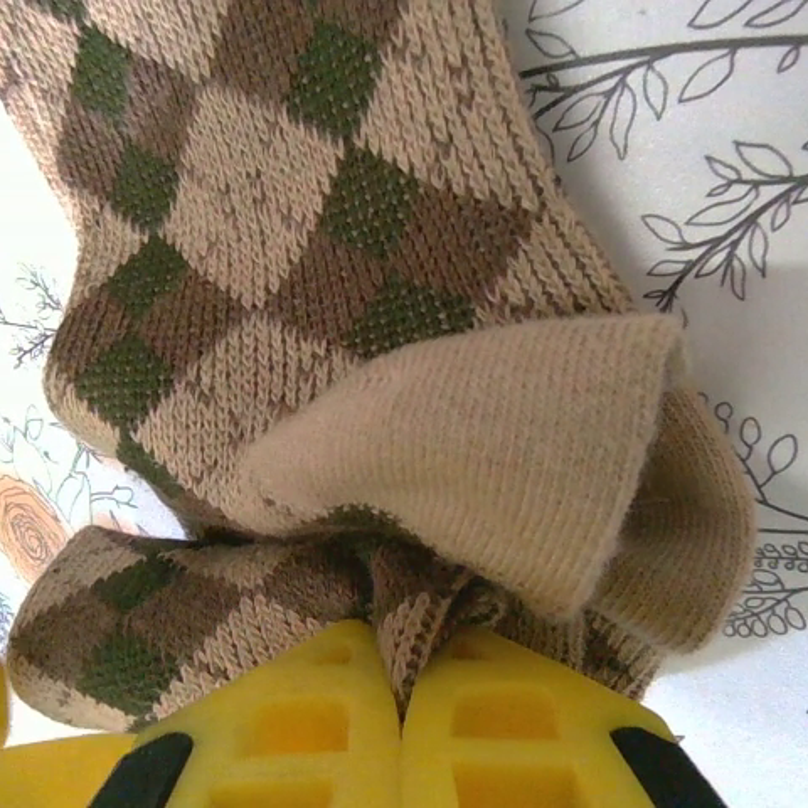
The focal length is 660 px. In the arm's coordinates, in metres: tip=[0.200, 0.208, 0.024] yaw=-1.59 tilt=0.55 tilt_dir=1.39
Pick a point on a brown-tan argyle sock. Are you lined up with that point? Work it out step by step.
Brown-tan argyle sock: at (325, 337)
Going straight down, the gripper lands at: (451, 592)
Offset right in the image ≈ -0.012 m
Offset up in the image ≈ 0.044 m
Image right, in the arm's axes = (cos(yaw), sin(yaw)) = (cos(-1.59), sin(-1.59)) = (-0.019, -1.000)
Image up, in the arm's axes = (-sin(yaw), cos(yaw)) = (1.000, -0.019)
Move = offset right · image right + offset up · image up = -0.012 · (-0.019, -1.000) + 0.044 · (1.000, -0.019) = (0.044, 0.011) m
Target = tip + move = (0.200, 0.208) + (0.044, 0.011) = (0.244, 0.219) m
Distance to move = √(0.044² + 0.011²) = 0.045 m
Lined up (within 0.02 m)? 0.045 ≥ 0.02, so no
